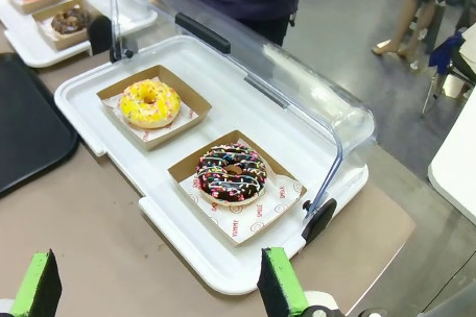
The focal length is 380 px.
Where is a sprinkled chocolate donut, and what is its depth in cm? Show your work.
Position in the image: (230, 170)
Opposite edges: (196, 174), (265, 174)
Size in pixels = 265 − 196 = 69 px
Physical size ≈ 9.0 cm
Distance = focal length × physical size ÷ size in pixels = 380 × 9.0 ÷ 69 = 49.6 cm
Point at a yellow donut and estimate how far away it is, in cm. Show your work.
Position in the image: (148, 104)
Opposite edges: (121, 98), (178, 111)
Size in pixels = √((178 − 121)² + (111 − 98)²) = 58 px
Physical size ≈ 9.1 cm
Distance = focal length × physical size ÷ size in pixels = 380 × 9.1 ÷ 58 = 59.6 cm
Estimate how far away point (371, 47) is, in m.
2.370
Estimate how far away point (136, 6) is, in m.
0.617
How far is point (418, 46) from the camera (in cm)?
222.0
